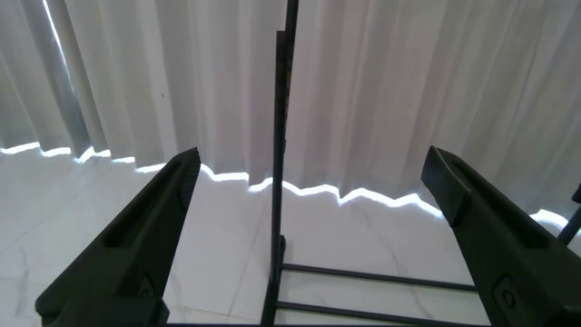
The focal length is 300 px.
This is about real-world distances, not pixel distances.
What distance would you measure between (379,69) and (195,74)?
69.0cm

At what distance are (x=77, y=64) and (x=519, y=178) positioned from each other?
1.925m

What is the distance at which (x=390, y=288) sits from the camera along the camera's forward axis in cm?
94.8

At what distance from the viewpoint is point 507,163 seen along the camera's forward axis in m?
1.150

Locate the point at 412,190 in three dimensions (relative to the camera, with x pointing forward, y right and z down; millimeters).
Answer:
(1285, 540, 107)

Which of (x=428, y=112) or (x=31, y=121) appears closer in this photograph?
(x=428, y=112)

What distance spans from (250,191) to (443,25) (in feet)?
3.093

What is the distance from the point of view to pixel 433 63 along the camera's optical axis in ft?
3.324

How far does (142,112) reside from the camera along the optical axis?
121.0 centimetres

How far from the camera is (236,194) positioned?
50.09 inches

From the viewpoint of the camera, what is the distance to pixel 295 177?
4.279 feet

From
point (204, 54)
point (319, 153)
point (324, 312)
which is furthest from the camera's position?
point (319, 153)

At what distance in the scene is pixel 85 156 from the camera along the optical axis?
4.646ft

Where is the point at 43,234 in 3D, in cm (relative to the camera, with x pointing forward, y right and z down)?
(102.8, -86.7, 24.3)

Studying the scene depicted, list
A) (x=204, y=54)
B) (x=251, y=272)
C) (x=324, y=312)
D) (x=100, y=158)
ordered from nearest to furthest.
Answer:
(x=324, y=312) → (x=251, y=272) → (x=204, y=54) → (x=100, y=158)

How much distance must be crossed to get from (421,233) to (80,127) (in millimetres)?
1622

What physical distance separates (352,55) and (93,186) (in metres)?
1.183

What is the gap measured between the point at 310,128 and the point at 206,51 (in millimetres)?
485

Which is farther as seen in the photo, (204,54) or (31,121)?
(31,121)

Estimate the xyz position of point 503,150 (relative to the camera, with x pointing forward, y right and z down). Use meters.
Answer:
(1.126, 0.826, -0.060)

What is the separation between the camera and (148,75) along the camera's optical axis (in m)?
1.118

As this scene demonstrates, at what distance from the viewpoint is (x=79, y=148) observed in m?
1.431

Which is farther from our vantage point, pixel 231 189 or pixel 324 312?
pixel 231 189
